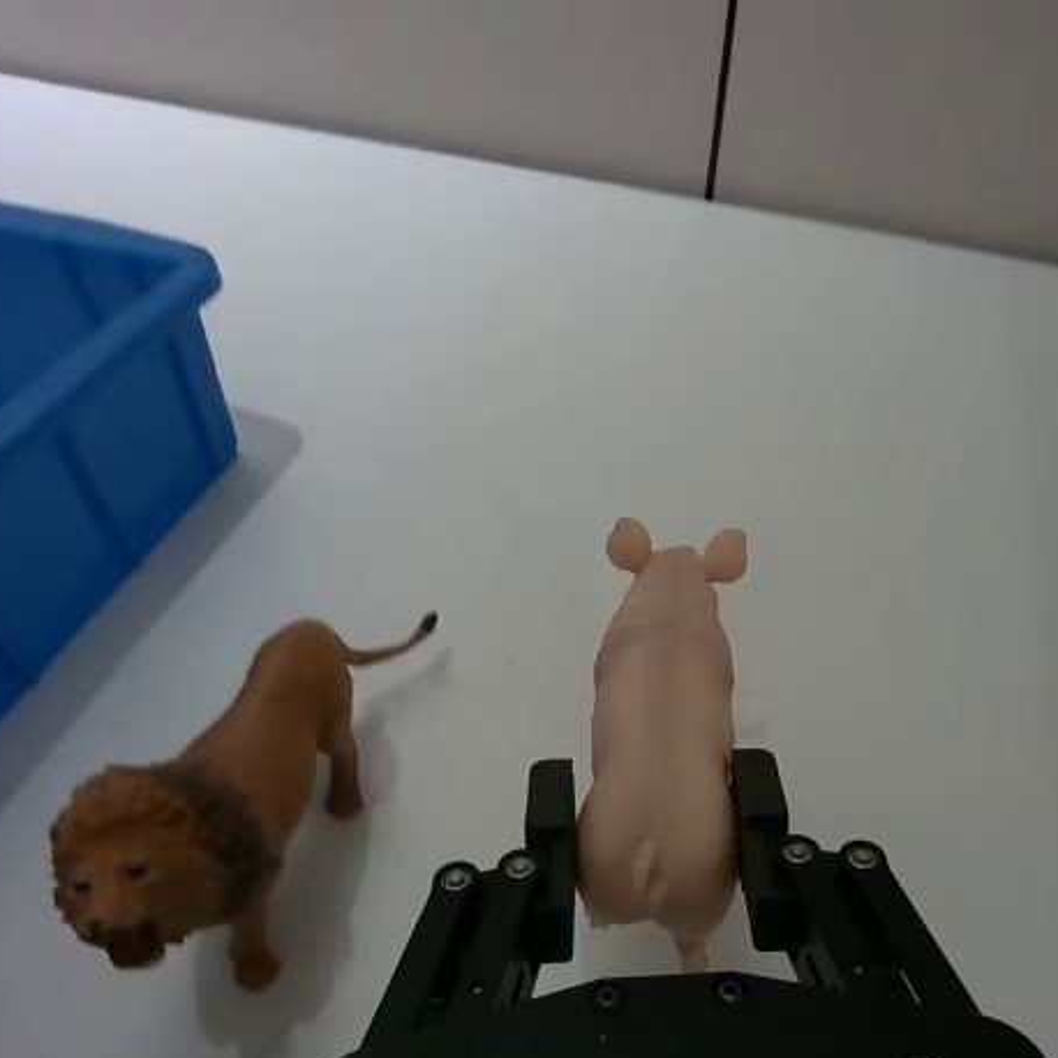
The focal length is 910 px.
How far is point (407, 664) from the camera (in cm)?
26.1
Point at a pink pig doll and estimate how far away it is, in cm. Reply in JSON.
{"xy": [659, 719], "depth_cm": 16.9}
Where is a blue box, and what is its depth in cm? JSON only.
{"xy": [8, 463], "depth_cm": 21.5}
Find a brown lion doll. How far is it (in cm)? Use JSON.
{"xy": [218, 798], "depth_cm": 16.1}
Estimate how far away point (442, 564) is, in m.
0.29
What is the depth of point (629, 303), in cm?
40.4
